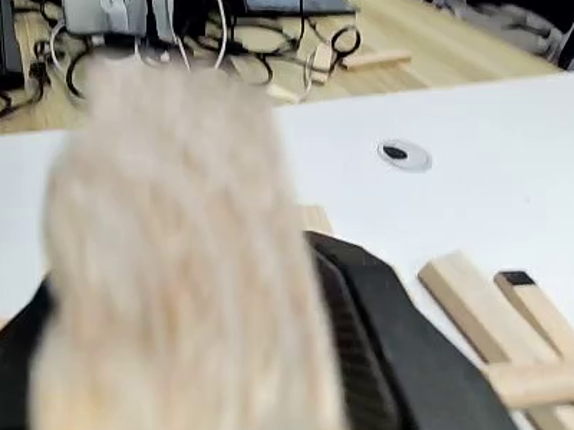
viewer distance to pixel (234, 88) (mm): 86
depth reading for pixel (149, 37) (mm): 523
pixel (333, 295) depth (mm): 72
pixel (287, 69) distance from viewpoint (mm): 653
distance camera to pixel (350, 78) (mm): 671
